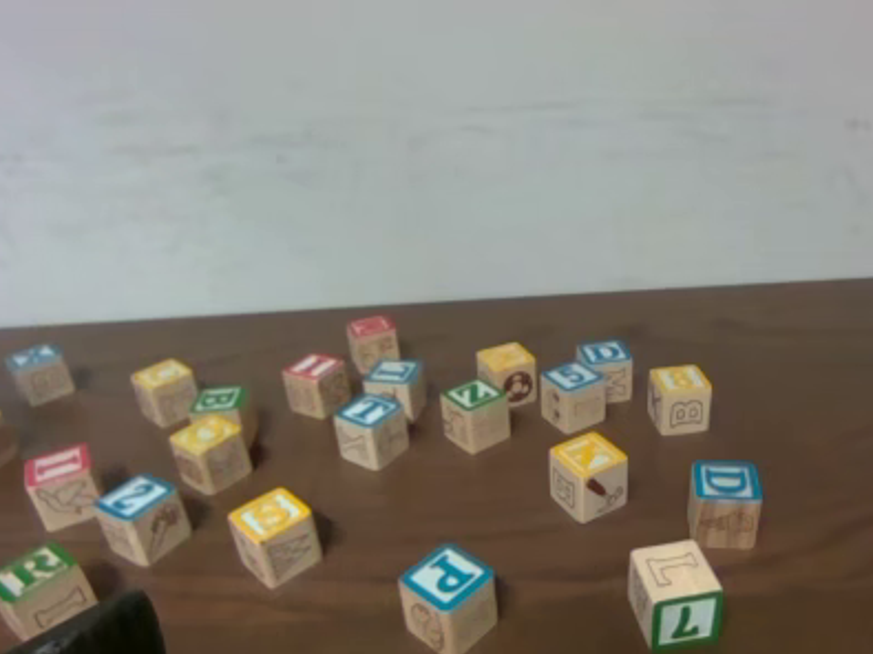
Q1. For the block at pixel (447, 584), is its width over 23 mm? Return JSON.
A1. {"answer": true}

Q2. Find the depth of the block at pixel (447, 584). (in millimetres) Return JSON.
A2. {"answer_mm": 295}

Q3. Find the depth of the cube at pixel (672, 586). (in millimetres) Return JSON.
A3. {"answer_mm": 290}

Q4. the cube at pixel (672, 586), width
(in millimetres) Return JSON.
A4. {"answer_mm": 38}

